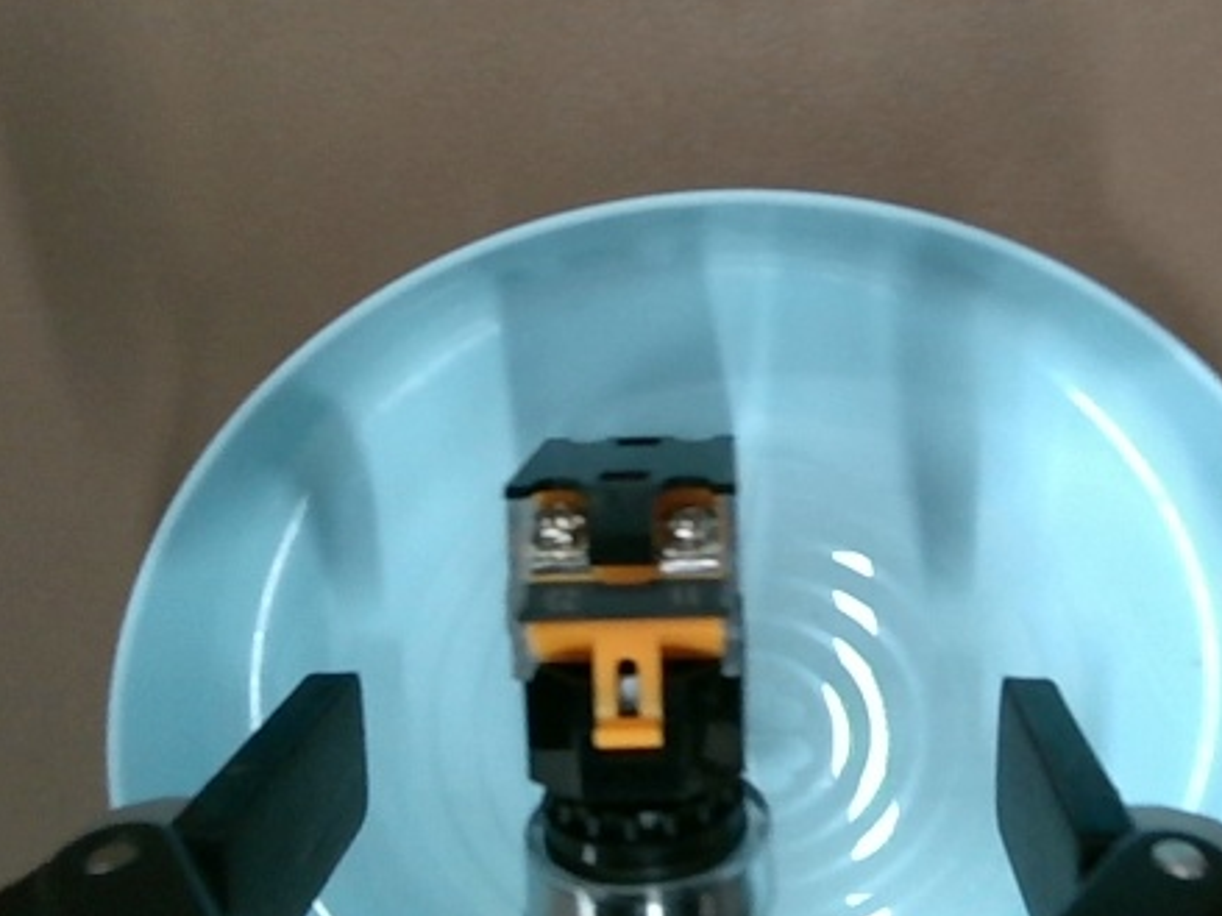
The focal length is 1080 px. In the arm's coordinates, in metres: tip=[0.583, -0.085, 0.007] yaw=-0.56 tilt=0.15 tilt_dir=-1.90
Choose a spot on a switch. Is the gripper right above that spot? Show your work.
Switch: at (633, 694)
Spot straight below the gripper: (681, 737)
Offset right in the picture ≈ -0.005 m
Offset up in the picture ≈ 0.023 m
Picture right, in the arm's axes = (cos(yaw), sin(yaw)) = (cos(-0.56), sin(-0.56)) = (0.847, -0.531)
Picture up, in the arm's axes = (-sin(yaw), cos(yaw)) = (0.531, 0.847)
Move = offset right · picture right + offset up · picture up = -0.005 · (0.847, -0.531) + 0.023 · (0.531, 0.847) = (0.008, 0.022) m
Goal = tip + move = (0.583, -0.085) + (0.008, 0.022) = (0.591, -0.063) m
Length of the move = √(0.008² + 0.022²) = 0.023 m
Lined up (within 0.02 m)? 0.023 ≥ 0.02, so no
